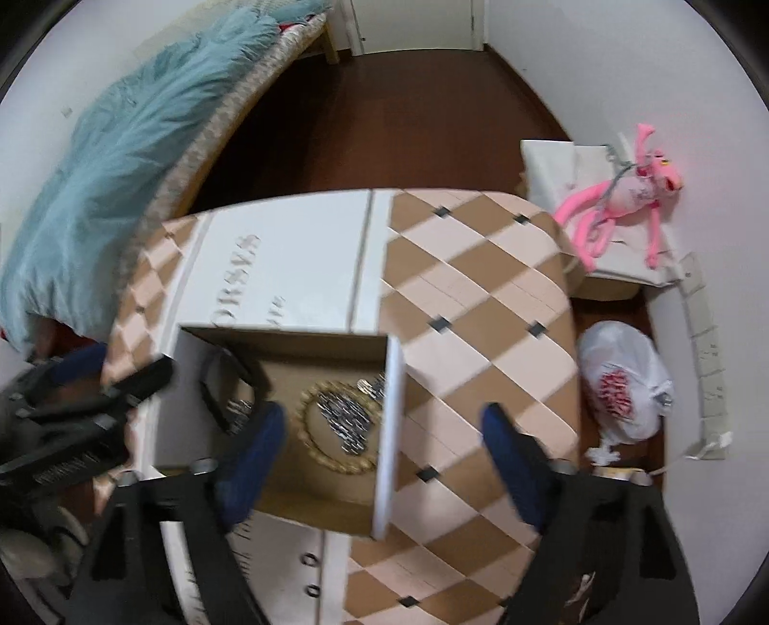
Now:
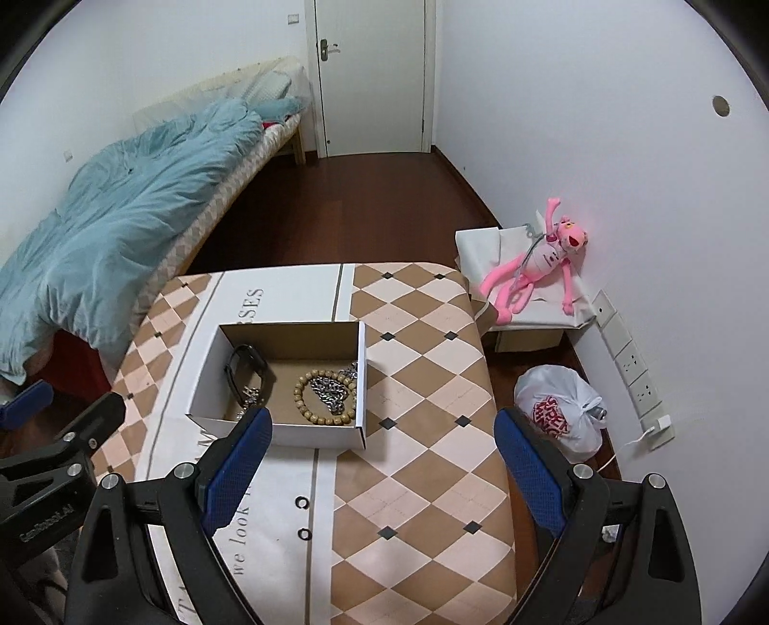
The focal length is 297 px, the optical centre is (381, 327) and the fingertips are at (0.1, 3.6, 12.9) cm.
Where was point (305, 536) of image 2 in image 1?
[313, 592]
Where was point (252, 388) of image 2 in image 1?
[240, 402]
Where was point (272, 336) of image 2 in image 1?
[261, 337]
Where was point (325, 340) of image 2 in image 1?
[339, 344]
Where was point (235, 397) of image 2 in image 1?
[219, 424]
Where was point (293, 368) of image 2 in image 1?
[297, 372]
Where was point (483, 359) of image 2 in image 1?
[576, 375]
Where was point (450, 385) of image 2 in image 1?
[526, 416]
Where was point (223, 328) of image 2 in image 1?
[189, 330]
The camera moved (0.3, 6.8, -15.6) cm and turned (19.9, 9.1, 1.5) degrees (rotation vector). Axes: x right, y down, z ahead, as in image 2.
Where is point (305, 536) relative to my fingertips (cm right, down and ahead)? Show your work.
Match in image 1: (313, 592)
Lens distortion: too large to triangulate
Depth by eye ~ 23.1 cm
Right of the camera ~ -7.5 cm
Down from the camera ~ 20.5 cm
From the fingertips = (right, down, depth) - fingertips = (-7.5, 20.5, 23.1) - (0.1, 3.6, 12.9) = (-7.6, 16.9, 10.2) cm
Is that point where the fingertips would close? no
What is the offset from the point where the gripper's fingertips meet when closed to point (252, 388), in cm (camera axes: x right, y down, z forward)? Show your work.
Match in image 1: (240, 402)
Lens distortion: large, but it has little effect on this depth
Corrected for the turn = (240, 402) rotated by (-19.9, -9.1, -1.5) degrees = (146, 551)
Parallax in y = 551 - 388 = 163 px
Pixels from centre = 551 - 327 = 224 px
Depth = (focal length * move down - pixels from centre * move ahead) / parallax = (297 * 6.8 - 224 * (-15.6)) / 163 = (2019.6 - (-3494.4)) / 163 = 5514 / 163 = 33.8 cm
Right of the camera ~ -16.1 cm
Down from the camera ~ 7.6 cm
From the fingertips = (right, down, depth) - fingertips = (-16.1, 7.6, 33.8) - (0.1, 3.6, 12.9) = (-16.2, 4.0, 20.9) cm
Is that point where the fingertips would close? no
